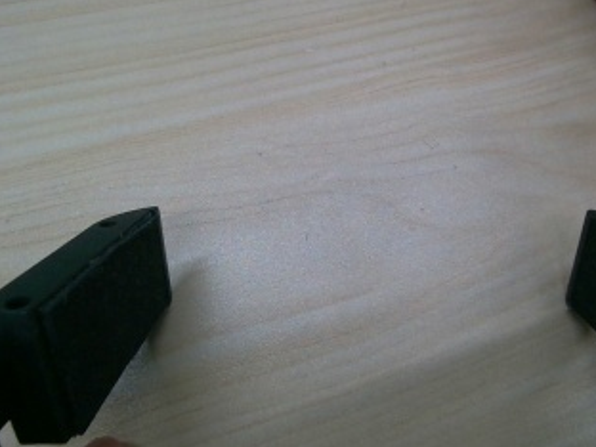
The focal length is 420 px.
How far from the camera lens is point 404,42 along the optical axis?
0.132 meters

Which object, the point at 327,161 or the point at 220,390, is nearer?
the point at 220,390

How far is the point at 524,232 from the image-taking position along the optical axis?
104 millimetres

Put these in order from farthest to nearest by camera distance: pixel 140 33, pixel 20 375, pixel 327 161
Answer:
pixel 140 33, pixel 327 161, pixel 20 375

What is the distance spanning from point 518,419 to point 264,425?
0.056 meters

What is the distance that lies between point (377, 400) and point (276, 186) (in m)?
0.060

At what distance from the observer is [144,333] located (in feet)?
0.266

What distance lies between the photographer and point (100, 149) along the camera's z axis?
0.403 ft

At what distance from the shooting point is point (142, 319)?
80mm

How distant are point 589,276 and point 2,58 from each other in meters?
0.174

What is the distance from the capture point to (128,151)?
0.122 m

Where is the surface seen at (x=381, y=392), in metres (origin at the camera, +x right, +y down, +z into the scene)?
(0.019, 0.038, 0.092)

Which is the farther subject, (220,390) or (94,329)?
(220,390)

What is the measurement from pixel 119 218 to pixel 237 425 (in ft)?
0.165

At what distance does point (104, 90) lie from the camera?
0.131 meters

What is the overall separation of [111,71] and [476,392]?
137 millimetres

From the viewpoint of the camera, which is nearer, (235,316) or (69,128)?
(235,316)

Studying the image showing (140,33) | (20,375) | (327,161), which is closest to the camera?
(20,375)

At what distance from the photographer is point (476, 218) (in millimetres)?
106

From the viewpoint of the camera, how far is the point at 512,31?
13.1 centimetres

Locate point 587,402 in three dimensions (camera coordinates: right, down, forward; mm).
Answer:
(66, 41, 87)

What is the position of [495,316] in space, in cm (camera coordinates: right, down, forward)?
(4.8, 2.3, 9.6)

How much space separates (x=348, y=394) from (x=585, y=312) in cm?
5.6
